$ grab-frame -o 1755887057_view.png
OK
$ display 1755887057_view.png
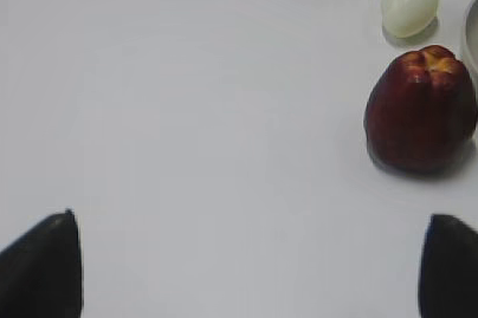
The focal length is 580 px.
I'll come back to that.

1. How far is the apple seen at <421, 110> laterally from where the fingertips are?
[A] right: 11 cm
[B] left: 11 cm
[A]
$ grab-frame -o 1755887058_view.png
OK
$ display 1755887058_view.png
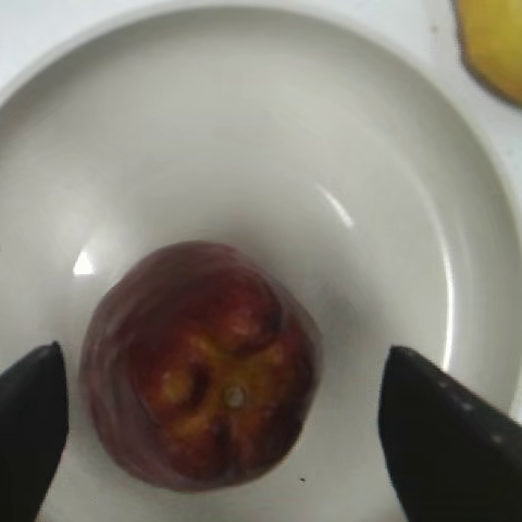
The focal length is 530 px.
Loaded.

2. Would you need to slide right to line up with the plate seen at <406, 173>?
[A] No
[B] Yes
[B]
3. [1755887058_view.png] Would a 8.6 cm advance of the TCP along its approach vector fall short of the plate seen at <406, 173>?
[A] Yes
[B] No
[A]
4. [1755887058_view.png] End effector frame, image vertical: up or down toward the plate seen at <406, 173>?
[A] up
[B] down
[A]
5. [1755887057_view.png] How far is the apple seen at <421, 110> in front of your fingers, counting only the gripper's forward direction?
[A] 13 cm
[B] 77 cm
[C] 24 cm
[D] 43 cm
[C]
